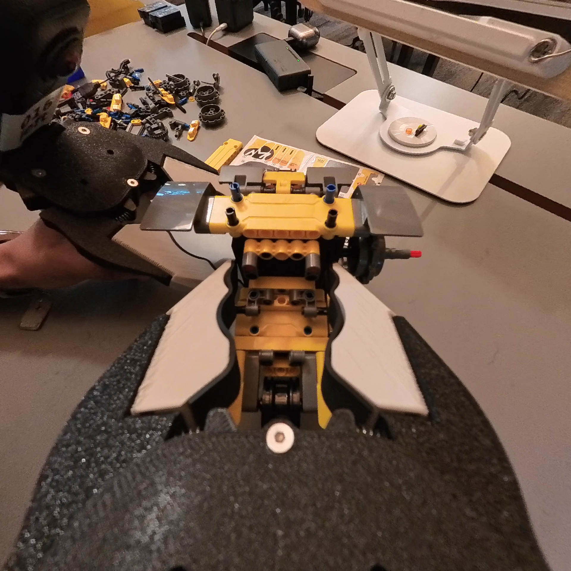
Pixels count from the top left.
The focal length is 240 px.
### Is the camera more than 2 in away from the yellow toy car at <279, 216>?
yep

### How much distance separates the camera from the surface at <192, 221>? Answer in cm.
11.1 cm or so.

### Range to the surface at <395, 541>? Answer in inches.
1.5 in or so.

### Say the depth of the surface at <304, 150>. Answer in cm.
I'd estimate 33.1 cm.

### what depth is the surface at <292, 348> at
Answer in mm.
127 mm or so.

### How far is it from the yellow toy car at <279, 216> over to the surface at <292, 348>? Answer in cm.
About 6.9 cm apart.

